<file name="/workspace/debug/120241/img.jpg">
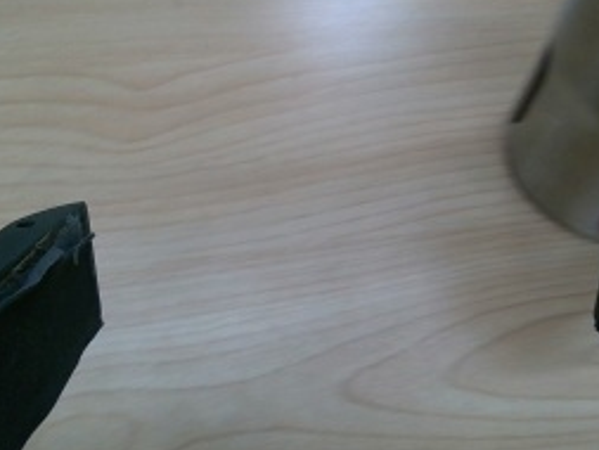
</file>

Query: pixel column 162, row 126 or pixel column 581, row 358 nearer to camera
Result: pixel column 581, row 358
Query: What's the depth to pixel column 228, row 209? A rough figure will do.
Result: 17cm
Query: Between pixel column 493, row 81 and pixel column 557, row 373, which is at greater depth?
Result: pixel column 493, row 81
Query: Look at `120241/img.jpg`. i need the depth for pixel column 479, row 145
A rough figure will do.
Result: 18cm
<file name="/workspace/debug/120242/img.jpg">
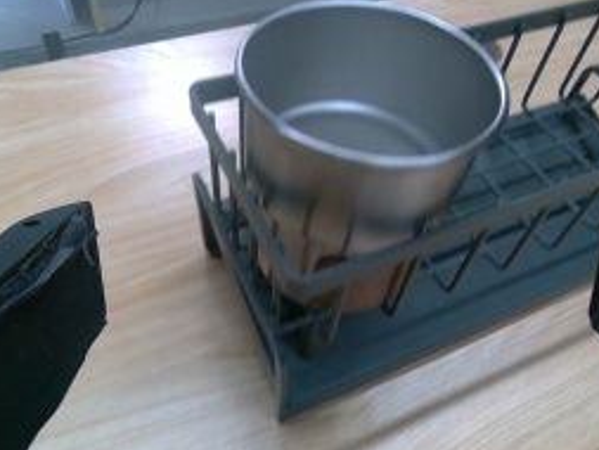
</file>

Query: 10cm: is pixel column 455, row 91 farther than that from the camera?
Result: yes
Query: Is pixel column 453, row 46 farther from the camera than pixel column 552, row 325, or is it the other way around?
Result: pixel column 552, row 325
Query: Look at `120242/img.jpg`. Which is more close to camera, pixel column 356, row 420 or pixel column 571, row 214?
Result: pixel column 356, row 420
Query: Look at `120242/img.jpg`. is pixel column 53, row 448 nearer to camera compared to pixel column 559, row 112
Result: yes
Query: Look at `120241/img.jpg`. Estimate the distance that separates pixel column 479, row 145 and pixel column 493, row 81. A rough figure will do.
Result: 3cm
